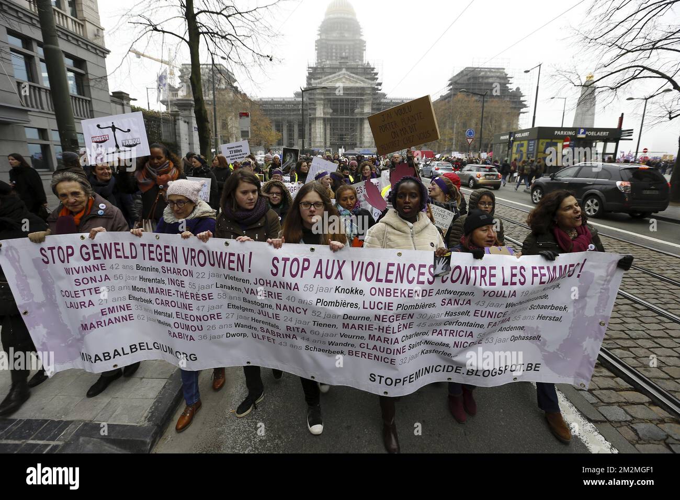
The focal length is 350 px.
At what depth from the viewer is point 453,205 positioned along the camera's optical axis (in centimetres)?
524

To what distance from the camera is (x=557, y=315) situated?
2.65m

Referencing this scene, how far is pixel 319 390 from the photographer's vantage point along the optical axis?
3.24 m

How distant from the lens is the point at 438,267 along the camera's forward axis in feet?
8.01

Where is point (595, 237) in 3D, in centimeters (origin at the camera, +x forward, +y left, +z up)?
(313, -230, 11)

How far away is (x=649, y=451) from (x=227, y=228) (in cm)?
372

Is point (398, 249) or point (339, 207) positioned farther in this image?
point (339, 207)

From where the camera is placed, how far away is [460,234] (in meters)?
4.05

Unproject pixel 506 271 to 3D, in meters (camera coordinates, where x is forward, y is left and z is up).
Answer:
(2.53, -1.21, -0.16)

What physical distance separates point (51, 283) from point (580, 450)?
4.40m

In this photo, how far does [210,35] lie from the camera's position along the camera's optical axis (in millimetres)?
12281

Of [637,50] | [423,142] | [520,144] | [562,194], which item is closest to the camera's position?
[562,194]

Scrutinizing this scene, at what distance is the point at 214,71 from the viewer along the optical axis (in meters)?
14.5

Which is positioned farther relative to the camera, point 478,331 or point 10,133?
point 10,133

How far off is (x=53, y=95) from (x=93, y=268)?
17.3 feet

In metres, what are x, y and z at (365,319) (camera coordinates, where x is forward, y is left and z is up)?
(2.56, -0.19, -0.51)

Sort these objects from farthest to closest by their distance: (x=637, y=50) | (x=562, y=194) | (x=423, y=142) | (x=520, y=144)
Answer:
(x=520, y=144) → (x=637, y=50) → (x=423, y=142) → (x=562, y=194)

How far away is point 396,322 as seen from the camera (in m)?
2.53

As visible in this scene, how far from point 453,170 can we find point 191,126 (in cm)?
2179

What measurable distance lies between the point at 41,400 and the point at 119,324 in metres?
1.14

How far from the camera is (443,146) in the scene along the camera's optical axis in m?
76.1

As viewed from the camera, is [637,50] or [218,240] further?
[637,50]

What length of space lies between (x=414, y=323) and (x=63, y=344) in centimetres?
295
